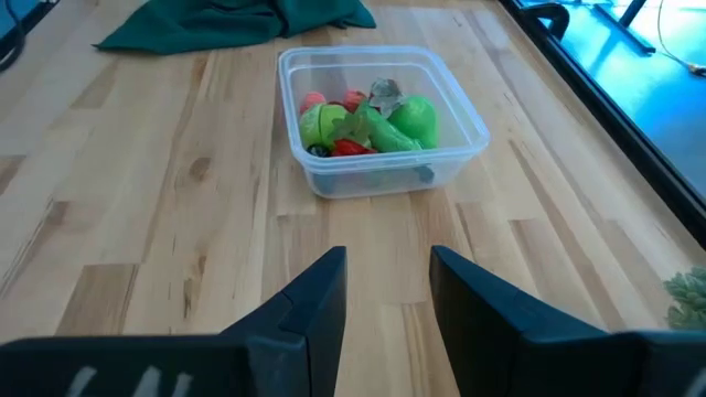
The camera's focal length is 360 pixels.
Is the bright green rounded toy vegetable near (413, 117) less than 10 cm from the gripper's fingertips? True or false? false
